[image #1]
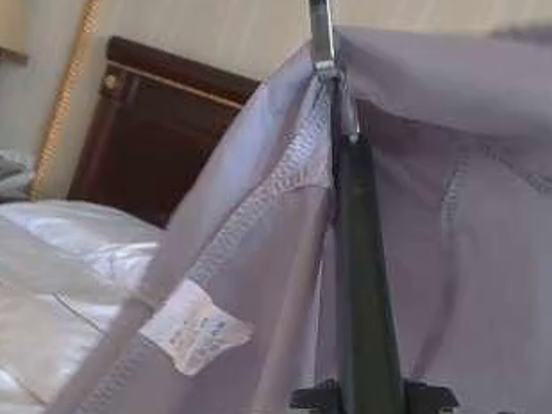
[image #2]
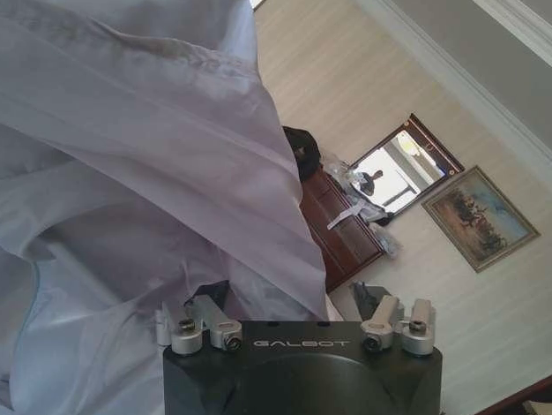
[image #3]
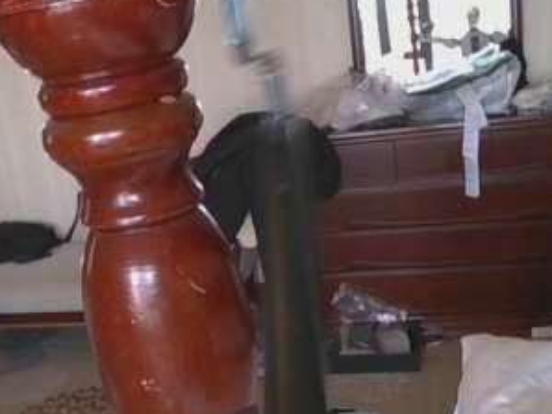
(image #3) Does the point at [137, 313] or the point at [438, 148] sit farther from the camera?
The point at [438, 148]
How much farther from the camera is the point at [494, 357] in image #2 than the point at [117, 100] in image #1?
0.72 m
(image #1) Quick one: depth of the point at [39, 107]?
2.60 m
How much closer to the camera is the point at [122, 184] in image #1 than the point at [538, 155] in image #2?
0.80 m
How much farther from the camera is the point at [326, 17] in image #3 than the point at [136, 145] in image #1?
0.97 m
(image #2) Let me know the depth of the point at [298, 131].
3.26 m
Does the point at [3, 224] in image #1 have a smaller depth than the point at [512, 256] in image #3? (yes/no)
Yes
